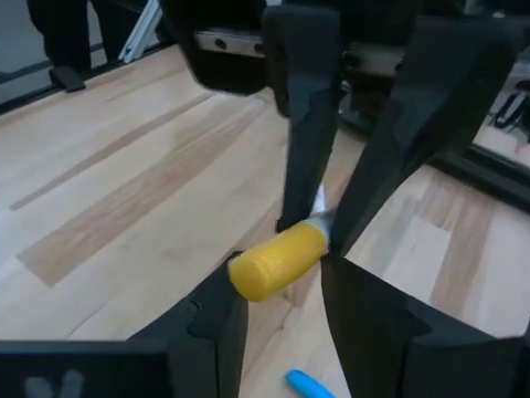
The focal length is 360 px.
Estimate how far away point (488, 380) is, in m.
0.041
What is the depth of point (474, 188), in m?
0.448
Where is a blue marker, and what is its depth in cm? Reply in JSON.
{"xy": [299, 380], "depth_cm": 25.3}
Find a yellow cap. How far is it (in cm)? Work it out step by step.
Position in the image: (273, 264)
Endpoints: (268, 240), (292, 281)
Apparent span = √((292 − 268)² + (281 − 240)²) = 48 px
Real span ≈ 1.2 cm
Distance from the camera = focal length × real span / apparent span = 360 × 1.2 / 48 = 9.0 cm
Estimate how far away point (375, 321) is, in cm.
6.9
